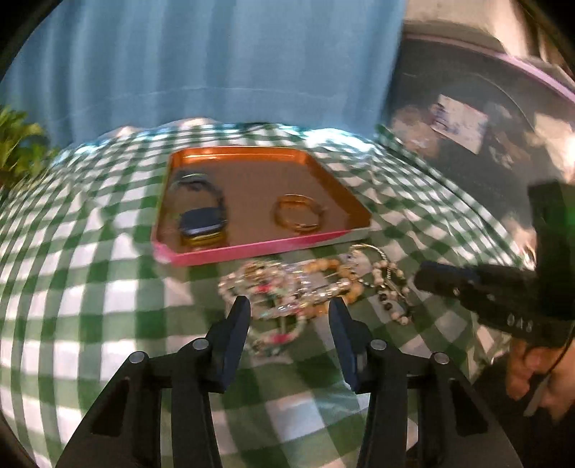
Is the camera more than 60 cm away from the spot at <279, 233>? nope
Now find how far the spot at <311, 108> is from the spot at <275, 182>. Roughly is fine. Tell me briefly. 31 cm or so.
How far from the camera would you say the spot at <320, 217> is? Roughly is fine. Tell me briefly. 27 cm from the camera.
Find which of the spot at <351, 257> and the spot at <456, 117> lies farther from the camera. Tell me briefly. The spot at <456, 117>, by depth.
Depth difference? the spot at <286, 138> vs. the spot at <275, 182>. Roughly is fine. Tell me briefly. Something like 15 cm.
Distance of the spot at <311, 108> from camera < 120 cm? yep
